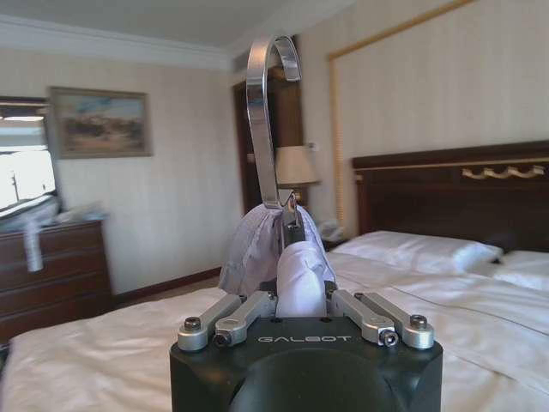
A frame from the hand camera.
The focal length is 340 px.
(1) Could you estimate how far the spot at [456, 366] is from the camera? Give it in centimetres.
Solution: Depth: 89.9 cm.
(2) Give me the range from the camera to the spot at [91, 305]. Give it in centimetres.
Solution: Looks like 271.7 cm.
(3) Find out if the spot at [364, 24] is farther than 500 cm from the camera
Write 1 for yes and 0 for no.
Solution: 0
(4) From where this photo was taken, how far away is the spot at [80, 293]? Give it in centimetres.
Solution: The depth is 266.4 cm.
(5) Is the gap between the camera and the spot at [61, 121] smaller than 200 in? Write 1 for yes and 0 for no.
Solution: 1
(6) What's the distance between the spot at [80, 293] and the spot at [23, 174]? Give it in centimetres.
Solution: Looks like 110.4 cm.
